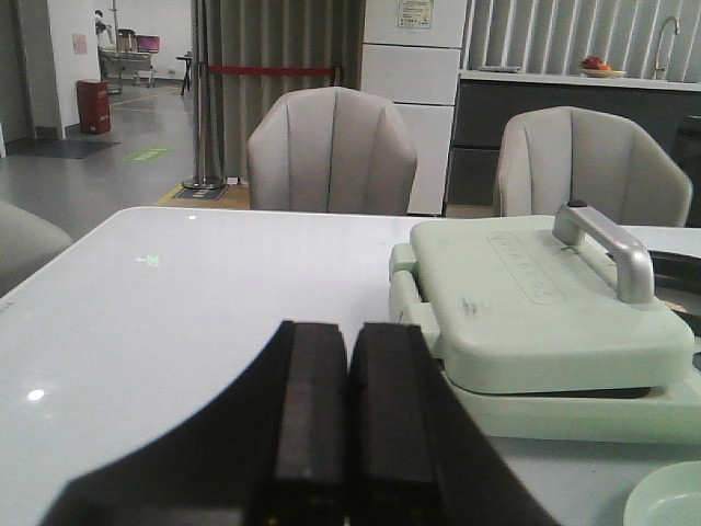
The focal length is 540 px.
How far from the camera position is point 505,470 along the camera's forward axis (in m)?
0.073

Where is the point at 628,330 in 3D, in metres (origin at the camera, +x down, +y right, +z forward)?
(0.061, 0.184, 0.361)

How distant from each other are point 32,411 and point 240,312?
0.705 ft

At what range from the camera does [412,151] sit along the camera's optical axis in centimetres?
150.7

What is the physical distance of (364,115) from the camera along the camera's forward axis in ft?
5.228

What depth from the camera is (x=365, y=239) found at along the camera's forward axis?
82.6cm

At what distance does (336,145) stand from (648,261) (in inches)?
51.18

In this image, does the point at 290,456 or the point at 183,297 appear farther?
the point at 183,297

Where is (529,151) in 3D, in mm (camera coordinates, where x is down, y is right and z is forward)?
(-219, 450, 1363)

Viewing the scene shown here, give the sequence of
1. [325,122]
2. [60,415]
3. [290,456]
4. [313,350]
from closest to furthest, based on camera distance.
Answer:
[290,456]
[313,350]
[60,415]
[325,122]

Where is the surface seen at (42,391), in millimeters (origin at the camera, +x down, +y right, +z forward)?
(123, -248, 435)

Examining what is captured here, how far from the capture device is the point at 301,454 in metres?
0.076

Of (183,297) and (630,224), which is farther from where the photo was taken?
(630,224)

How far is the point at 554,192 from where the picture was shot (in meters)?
1.390

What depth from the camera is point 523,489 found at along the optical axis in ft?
0.229

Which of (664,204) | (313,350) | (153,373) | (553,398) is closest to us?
(313,350)

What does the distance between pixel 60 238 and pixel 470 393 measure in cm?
63.7

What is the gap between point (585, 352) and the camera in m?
0.350

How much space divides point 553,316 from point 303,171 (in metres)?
1.293

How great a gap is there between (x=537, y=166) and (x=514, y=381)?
1118 millimetres

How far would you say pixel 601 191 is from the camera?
138.8cm

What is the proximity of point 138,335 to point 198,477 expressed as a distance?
19.79 inches

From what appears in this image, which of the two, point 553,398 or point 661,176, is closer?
point 553,398
